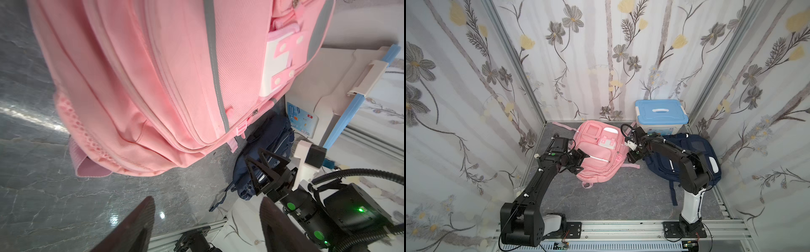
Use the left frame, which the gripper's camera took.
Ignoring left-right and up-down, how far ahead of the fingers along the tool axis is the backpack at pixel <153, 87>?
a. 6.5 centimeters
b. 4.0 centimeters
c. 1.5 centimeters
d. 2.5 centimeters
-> a
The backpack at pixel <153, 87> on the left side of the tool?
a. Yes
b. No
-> a
